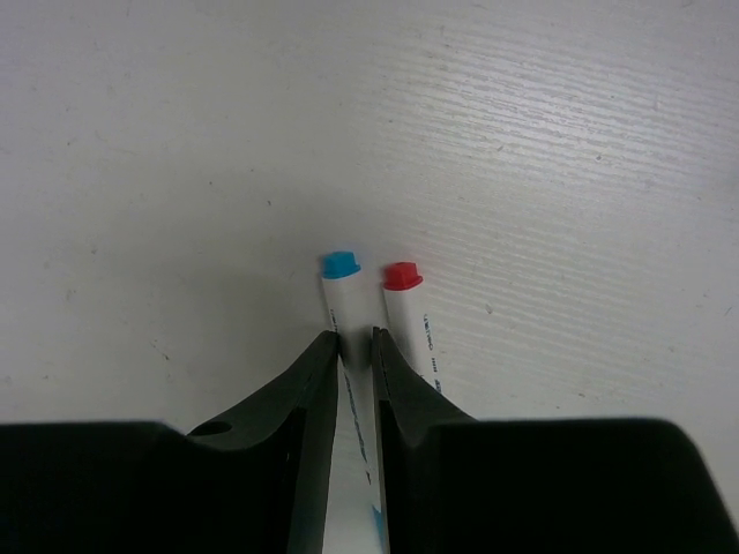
**What depth does the camera see the spot at pixel column 121, row 241 at? No need to be exact. Don't use digits.**
One hundred fifty-three millimetres.

**What depth does the camera see the spot at pixel column 589, row 443 at? No need to be exact. Don't use digits.**
Thirty-two millimetres.

**What depth does the camera see the spot at pixel column 37, row 342 at? No need to be exact. Don't use digits.**
One hundred sixty-two millimetres.

**What depth does the camera see the spot at pixel column 232, row 114 at? No need to be exact. Don't use digits.**
One hundred forty-three millimetres.

**What depth does the camera see the spot at pixel column 576, row 36 at? No need to be exact. Don't use digits.**
One hundred thirty-four millimetres.

